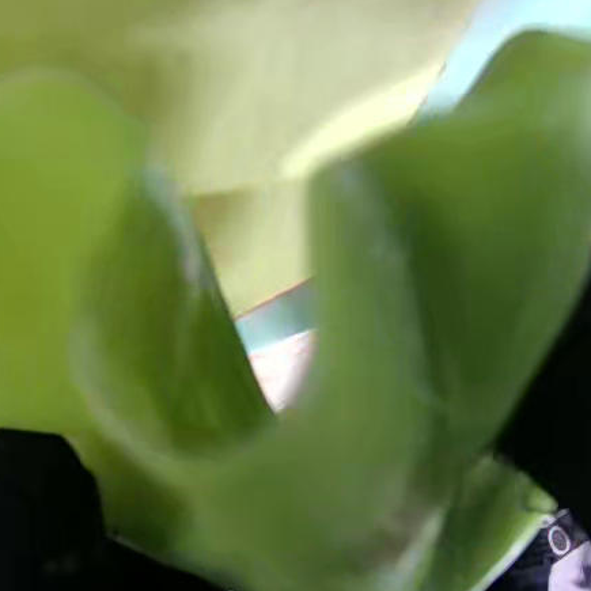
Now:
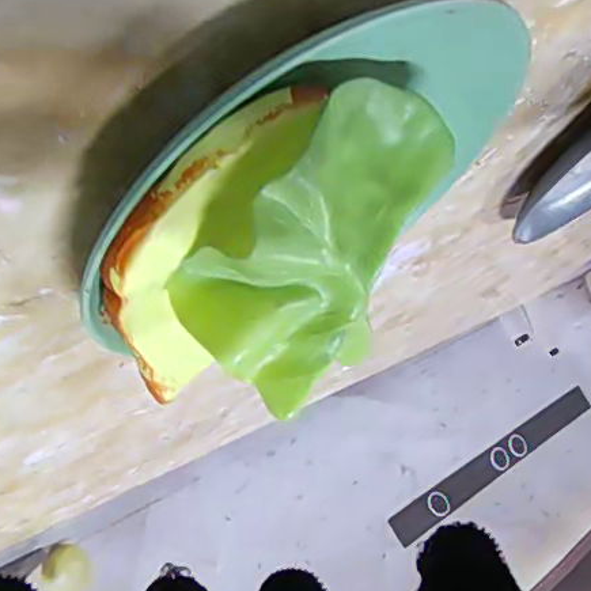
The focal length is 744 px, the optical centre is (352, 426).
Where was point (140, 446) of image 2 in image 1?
hidden
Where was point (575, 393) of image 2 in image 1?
out of view
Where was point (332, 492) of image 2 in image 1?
out of view
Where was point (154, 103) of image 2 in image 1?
out of view
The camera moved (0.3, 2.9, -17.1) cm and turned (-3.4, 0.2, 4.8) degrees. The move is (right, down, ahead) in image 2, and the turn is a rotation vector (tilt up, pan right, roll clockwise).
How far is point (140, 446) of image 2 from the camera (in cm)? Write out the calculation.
In image 1: hidden, so can't triangulate
Depth: about 52.5 cm
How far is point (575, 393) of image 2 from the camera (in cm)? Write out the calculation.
In image 1: out of view, so can't triangulate
Depth: about 100.9 cm
